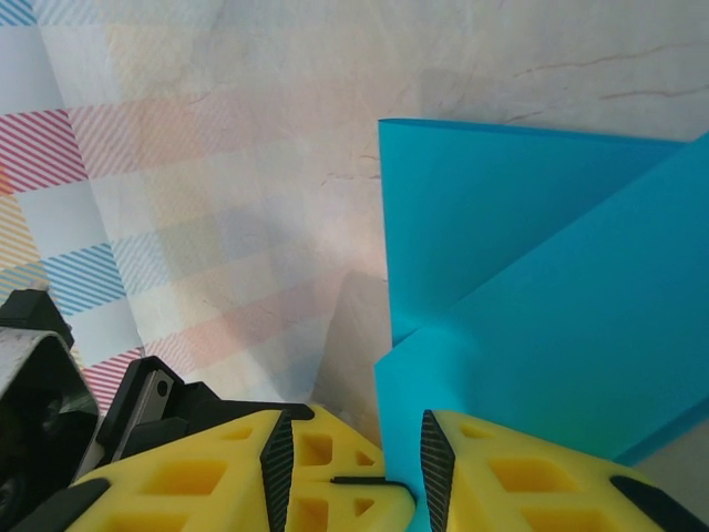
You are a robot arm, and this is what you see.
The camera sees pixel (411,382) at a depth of 0.107 m.
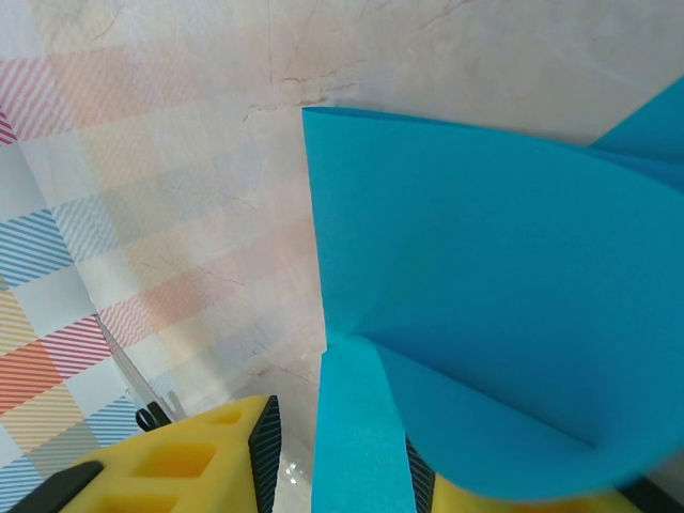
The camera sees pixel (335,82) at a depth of 0.075 m.
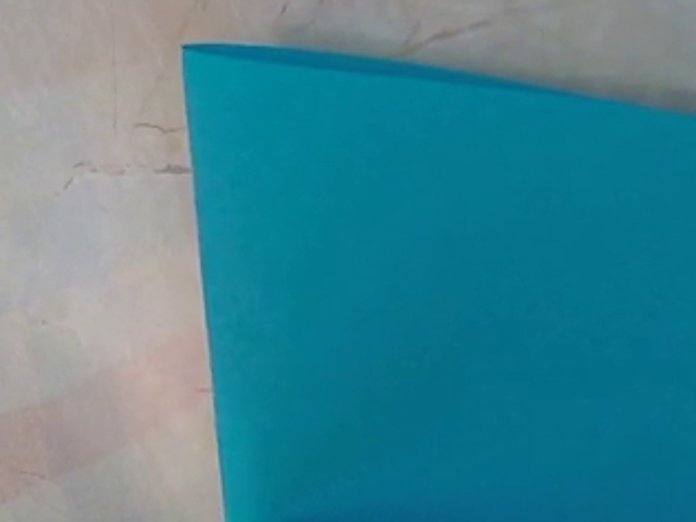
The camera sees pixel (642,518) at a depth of 0.065 m.
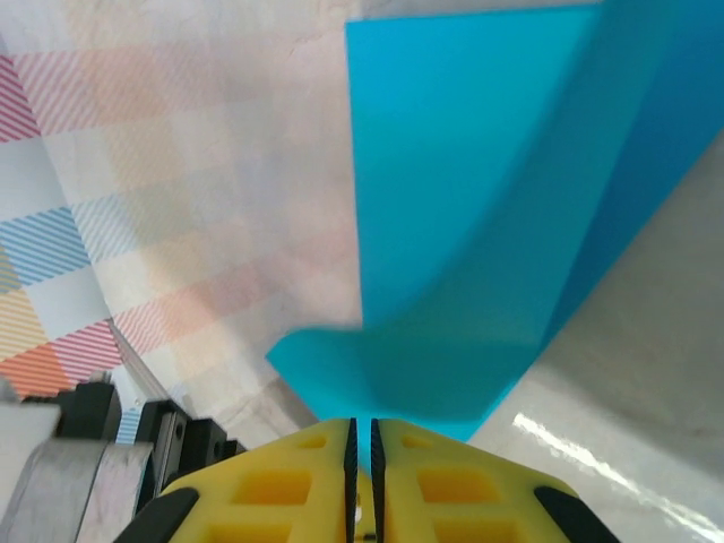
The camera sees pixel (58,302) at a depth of 0.595 m.
